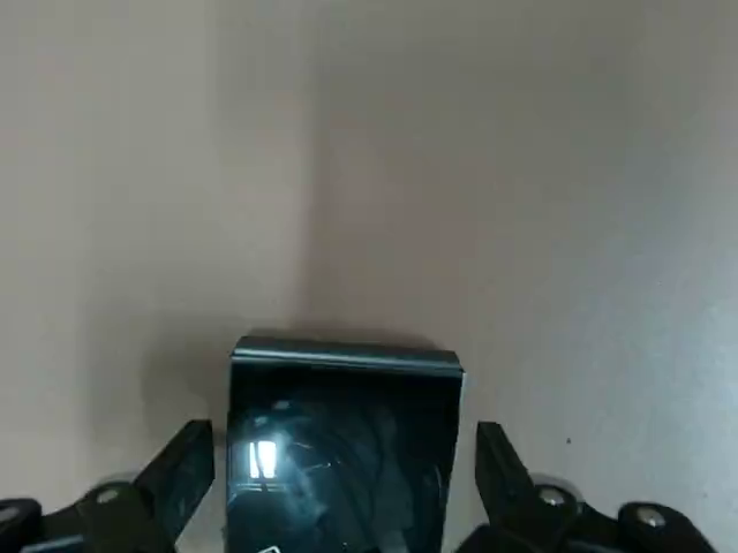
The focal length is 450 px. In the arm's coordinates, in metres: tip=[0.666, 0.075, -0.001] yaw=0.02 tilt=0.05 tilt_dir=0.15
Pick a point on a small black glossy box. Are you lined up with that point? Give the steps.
Small black glossy box: pixel (337, 444)
Where the gripper would land: (347, 427)
Error right in the image ≈ -0.002 m
Error up in the image ≈ 0.005 m (measured parallel to the ground, though from here the point appears below the landing spot)
Image right, in the arm's axes = (cos(yaw), sin(yaw)) = (cos(0.02), sin(0.02)) = (1.000, 0.020)
Image up, in the arm's axes = (-sin(yaw), cos(yaw)) = (-0.020, 1.000)
Move = error right × image right + error up × image up = -0.002 × (1.000, 0.020) + 0.005 × (-0.020, 1.000) = (-0.002, 0.005) m
Goal = tip + move = (0.666, 0.075) + (-0.002, 0.005) = (0.664, 0.080) m
Distance to move = √((-0.002)² + 0.005²) = 0.005 m
Lined up (within 0.02 m)? 0.005 < 0.02, so yes
